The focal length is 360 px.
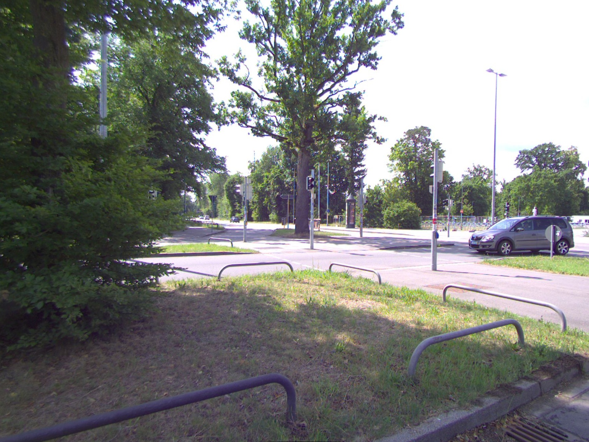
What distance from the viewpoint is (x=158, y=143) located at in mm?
31480

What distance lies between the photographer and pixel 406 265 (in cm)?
1115

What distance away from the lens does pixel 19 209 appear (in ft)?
11.0

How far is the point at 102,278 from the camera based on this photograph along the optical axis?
159 inches

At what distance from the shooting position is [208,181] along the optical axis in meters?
35.3

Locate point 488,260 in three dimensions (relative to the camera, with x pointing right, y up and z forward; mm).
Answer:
(6619, -1312, 12167)

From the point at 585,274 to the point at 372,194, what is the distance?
51.3m

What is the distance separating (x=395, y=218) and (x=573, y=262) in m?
43.9

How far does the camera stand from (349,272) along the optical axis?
9047 mm

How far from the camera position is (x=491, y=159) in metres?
27.2

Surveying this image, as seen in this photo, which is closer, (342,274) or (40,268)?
(40,268)

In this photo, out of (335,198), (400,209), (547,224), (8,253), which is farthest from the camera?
(335,198)

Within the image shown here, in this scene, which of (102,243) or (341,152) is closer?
(102,243)

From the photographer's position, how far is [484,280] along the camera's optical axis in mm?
8294

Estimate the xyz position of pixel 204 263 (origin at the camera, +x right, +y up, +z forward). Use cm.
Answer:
(-267, -120, 1081)

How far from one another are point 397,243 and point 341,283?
1159 centimetres

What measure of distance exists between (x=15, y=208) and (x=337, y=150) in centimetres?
7191

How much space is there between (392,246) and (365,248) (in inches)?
77.2

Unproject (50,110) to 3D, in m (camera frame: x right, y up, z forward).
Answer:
(-2.41, 1.05, 3.67)

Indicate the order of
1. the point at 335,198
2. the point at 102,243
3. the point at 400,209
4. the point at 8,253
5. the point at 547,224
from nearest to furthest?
the point at 8,253, the point at 102,243, the point at 547,224, the point at 400,209, the point at 335,198

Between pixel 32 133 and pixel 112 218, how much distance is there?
4.10 feet

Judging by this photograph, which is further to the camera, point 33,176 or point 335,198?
point 335,198

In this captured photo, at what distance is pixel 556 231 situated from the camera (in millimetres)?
12824
